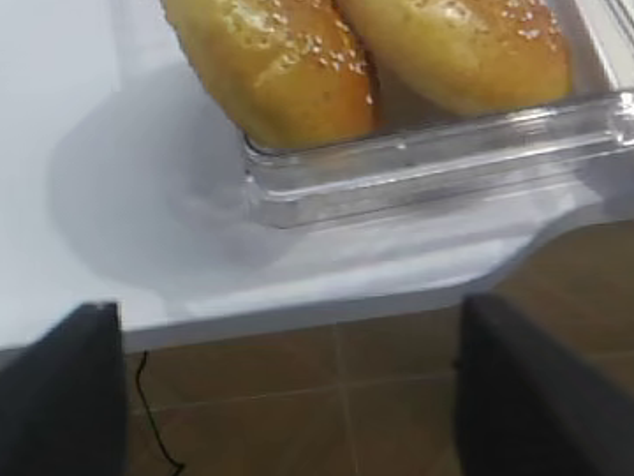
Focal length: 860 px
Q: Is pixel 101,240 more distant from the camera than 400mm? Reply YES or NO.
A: NO
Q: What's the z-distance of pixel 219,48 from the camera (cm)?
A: 23.3
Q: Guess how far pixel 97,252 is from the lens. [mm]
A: 287
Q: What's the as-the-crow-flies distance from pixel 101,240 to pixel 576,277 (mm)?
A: 1006
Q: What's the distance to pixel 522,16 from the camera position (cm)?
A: 26.8
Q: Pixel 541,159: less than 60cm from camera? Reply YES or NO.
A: YES
